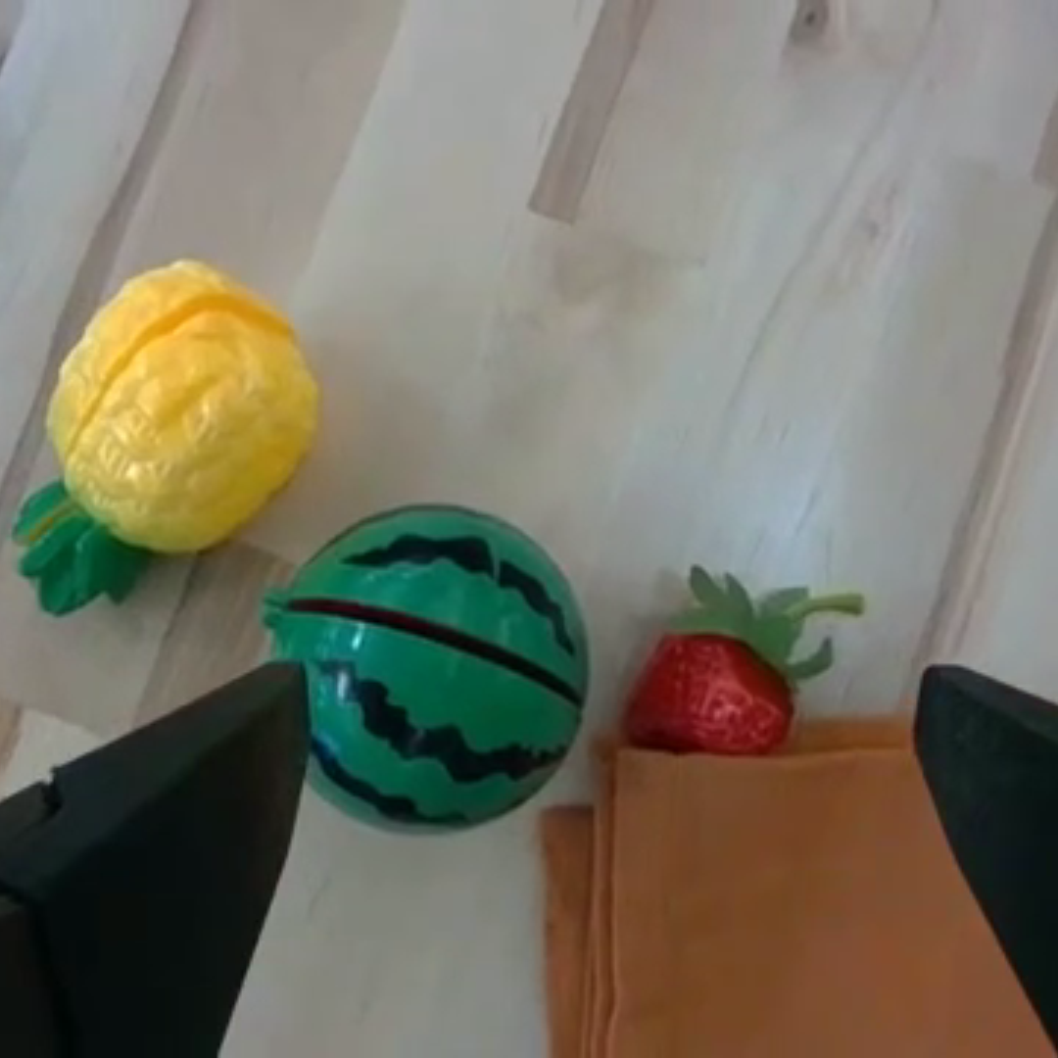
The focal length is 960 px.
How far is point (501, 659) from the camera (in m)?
0.17
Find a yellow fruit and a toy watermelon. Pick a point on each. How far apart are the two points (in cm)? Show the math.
Yellow fruit: at (186, 412), depth ~ 17.9 cm
Toy watermelon: at (436, 662), depth ~ 16.4 cm
Offset across the image ~ 6.6 cm
Depth offset = 17.9 - 16.4 = 1.5 cm
Total distance = sqrt(offset across the image**2 + depth offset**2) = sqrt(6.6**2 + 1.5**2) = 6.8 cm
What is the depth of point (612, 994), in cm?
19.5
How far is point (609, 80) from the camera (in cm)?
22.6
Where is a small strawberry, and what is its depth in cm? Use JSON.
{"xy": [715, 683], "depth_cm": 18.8}
